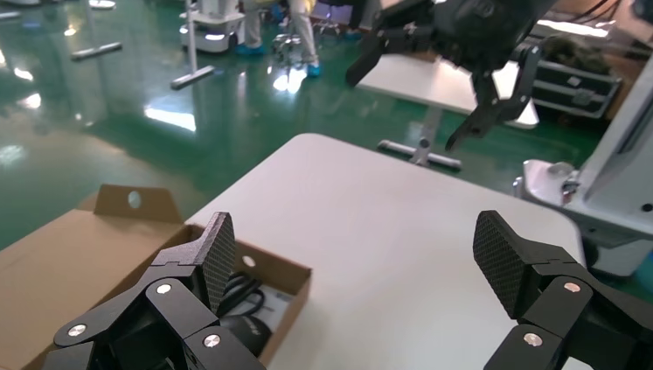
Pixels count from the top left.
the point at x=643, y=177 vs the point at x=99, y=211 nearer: point at x=99, y=211
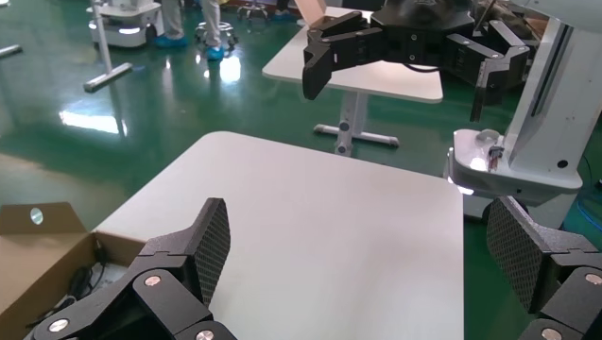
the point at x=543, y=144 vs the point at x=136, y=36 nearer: point at x=543, y=144
